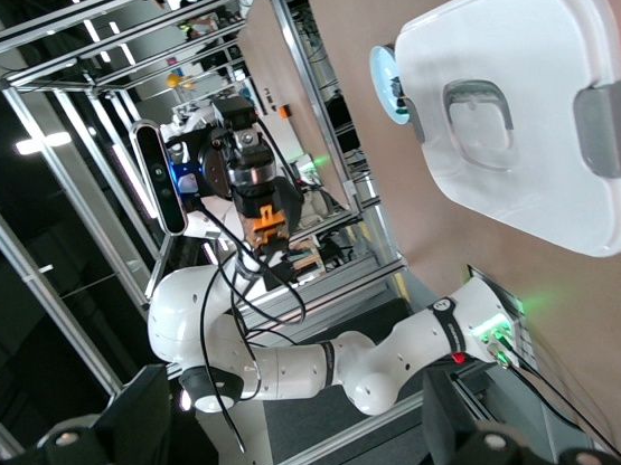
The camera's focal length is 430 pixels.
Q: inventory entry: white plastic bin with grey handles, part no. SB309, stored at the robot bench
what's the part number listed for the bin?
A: the bin's part number is listed as SB309.
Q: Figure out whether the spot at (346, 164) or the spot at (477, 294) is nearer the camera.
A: spot at (477, 294)
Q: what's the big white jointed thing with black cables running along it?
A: a robot arm
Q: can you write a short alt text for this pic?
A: a sideways view of a lab workspace with a tan tabletop, metal framing and equipment in the background.
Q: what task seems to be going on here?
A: unclear, maybe handling the white container
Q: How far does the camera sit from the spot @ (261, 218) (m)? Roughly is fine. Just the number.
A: 0.49
